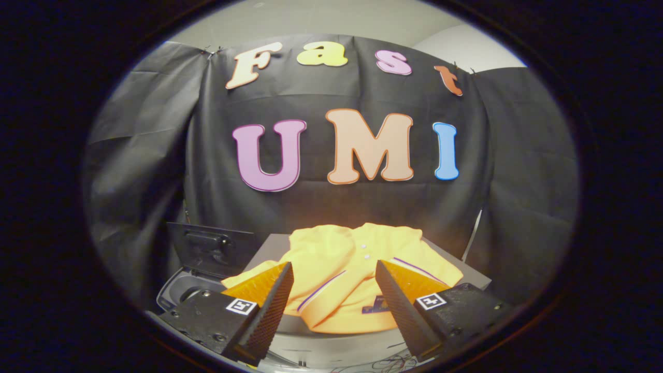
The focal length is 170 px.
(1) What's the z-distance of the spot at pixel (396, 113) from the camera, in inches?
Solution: 22.7 inches
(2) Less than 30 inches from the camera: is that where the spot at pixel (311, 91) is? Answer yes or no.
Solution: yes
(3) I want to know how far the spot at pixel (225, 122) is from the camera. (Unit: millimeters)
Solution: 510 millimeters
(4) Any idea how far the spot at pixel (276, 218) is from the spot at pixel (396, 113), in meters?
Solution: 0.677 meters
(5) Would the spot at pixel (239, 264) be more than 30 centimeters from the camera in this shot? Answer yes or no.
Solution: yes
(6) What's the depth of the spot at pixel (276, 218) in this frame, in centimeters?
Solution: 62.7 centimeters
